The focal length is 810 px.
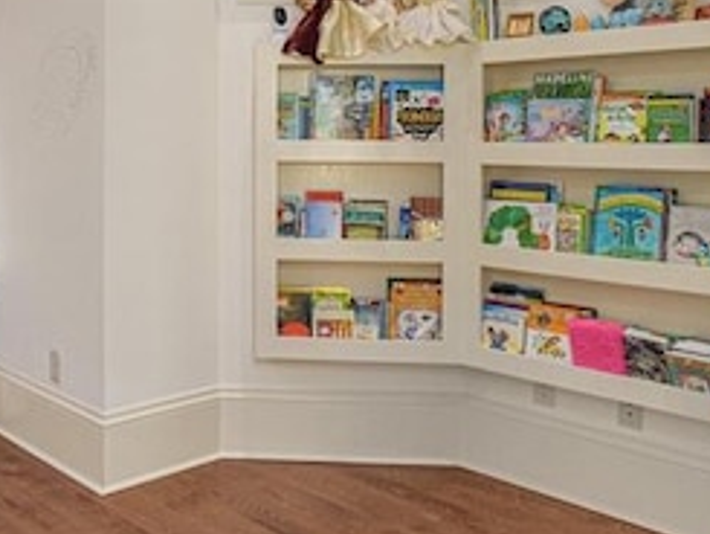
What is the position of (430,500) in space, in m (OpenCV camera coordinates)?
(0.23, 0.77, 2.94)

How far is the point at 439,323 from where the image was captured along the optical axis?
3133mm

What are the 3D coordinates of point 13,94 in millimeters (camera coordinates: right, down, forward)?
(-1426, -715, 3144)

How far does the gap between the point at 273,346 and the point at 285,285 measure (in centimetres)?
25

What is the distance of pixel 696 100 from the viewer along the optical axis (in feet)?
8.58

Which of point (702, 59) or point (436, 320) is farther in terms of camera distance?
point (436, 320)

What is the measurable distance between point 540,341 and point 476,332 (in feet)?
0.74

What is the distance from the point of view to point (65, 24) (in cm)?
284

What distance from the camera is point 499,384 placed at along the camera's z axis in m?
3.15

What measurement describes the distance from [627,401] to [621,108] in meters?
0.94

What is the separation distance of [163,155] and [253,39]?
58 cm

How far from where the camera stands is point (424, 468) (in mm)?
3212

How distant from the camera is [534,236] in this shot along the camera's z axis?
2.93 metres

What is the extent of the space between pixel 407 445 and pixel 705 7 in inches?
72.0

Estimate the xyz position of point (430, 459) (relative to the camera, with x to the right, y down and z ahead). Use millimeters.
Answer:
(255, 700, 3246)

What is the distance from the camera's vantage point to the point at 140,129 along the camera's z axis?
2.80 meters

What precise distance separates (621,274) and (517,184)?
49 centimetres

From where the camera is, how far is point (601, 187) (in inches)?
112

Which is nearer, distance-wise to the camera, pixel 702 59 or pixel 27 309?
pixel 702 59

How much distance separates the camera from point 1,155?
325cm
